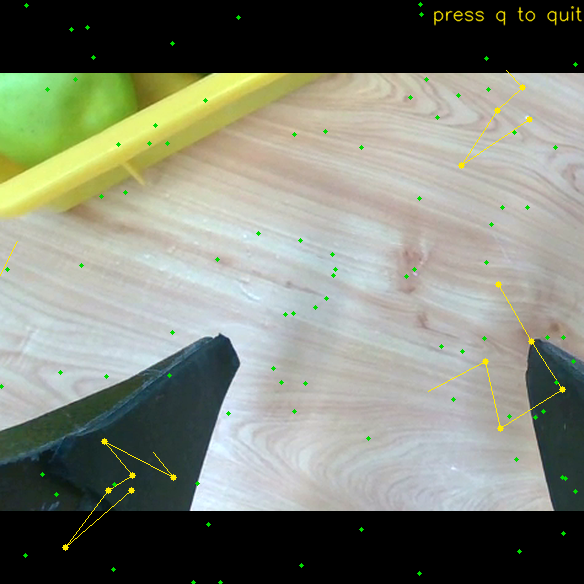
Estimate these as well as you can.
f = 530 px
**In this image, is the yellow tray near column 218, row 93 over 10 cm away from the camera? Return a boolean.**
True

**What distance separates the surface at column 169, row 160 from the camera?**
About 30.3 cm

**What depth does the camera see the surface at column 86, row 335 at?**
About 29.4 cm

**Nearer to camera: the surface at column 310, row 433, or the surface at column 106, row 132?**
The surface at column 106, row 132

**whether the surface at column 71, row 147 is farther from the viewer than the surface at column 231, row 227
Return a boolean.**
False

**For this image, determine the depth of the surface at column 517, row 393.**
About 28.3 cm

